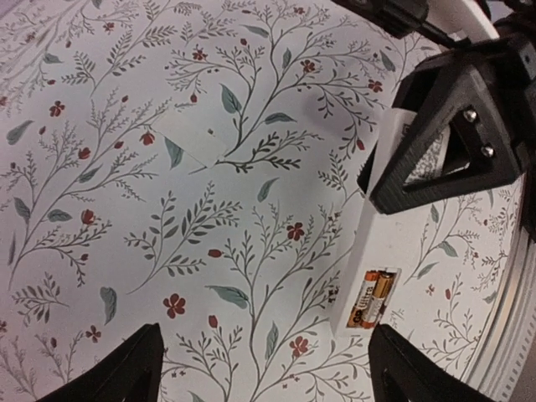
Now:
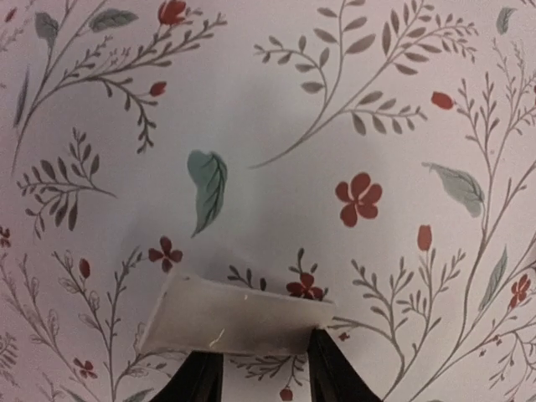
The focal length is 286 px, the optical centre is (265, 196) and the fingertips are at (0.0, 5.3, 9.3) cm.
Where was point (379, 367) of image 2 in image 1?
[210, 392]
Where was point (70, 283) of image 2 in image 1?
[45, 351]
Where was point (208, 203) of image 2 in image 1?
[110, 309]
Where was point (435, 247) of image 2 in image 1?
[220, 325]
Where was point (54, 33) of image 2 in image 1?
[27, 215]
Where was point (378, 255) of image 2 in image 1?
[189, 330]
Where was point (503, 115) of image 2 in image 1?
[258, 251]
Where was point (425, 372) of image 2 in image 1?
[242, 396]
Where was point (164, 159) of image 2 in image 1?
[89, 290]
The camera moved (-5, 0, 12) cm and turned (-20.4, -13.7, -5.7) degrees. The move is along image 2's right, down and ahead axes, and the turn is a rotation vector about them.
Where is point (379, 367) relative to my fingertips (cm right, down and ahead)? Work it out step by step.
Match in image 1: (210, 392)
Lens distortion: too large to triangulate
Depth: about 9.6 cm
Right of the camera: about 4.6 cm
Down from the camera: about 6.9 cm
From the fingertips = (right, down, depth) - fingertips = (4.6, 6.9, 9.6) - (0.0, 5.3, 9.3) = (4.6, 1.6, 0.3) cm
If I closed now, would that point be between the fingertips? maybe
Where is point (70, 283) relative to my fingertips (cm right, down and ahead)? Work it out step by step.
Match in image 1: (45, 351)
Lens distortion: too large to triangulate
Depth: about 9.8 cm
Right of the camera: about -8.3 cm
Down from the camera: about 3.7 cm
From the fingertips = (right, down, depth) - fingertips = (-8.3, 3.7, 9.8) - (0.0, 5.3, 9.3) = (-8.3, -1.6, 0.5) cm
If I closed now, would that point be between the fingertips? no
